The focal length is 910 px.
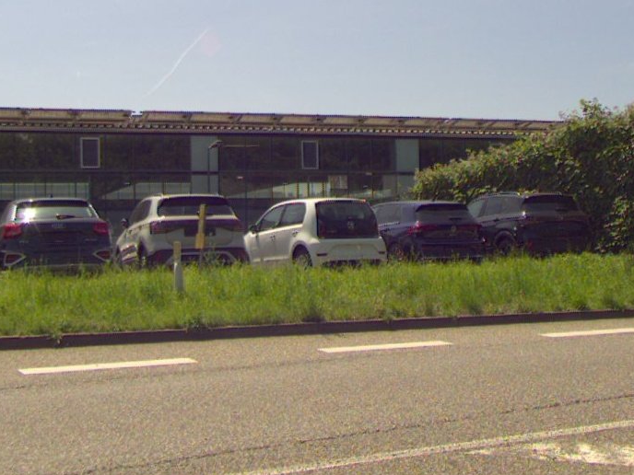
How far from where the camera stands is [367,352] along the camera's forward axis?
27.6ft

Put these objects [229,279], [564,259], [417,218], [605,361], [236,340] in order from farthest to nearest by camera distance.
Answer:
[417,218], [564,259], [229,279], [236,340], [605,361]

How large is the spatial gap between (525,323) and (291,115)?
25252mm

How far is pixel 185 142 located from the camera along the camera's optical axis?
29.8 metres

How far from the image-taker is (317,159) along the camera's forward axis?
31661 mm

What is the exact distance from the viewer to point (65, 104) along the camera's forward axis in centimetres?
2966

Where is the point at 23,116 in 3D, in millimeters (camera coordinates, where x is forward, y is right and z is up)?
(27576, -9179, 3623)

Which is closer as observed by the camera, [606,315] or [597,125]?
[606,315]

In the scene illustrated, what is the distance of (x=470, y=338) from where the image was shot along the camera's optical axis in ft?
31.0

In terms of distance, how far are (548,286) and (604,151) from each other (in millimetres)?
7225

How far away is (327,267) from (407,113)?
75.2ft

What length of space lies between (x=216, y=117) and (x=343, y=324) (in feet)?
67.5

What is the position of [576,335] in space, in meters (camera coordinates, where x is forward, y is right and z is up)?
(9.87, 2.71, -0.99)

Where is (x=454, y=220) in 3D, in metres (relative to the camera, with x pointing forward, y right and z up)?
(16.93, 2.50, 0.31)

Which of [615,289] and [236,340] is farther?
[615,289]

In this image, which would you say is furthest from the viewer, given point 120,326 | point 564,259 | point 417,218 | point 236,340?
point 417,218

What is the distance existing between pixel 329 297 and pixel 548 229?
804 centimetres

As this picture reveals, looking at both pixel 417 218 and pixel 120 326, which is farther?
pixel 417 218

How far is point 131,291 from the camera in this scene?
10307 millimetres

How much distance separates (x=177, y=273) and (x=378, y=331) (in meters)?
2.99

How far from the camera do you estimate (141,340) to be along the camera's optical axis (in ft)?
29.3

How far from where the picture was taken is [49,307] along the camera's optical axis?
9429mm

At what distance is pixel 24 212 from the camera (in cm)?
1324
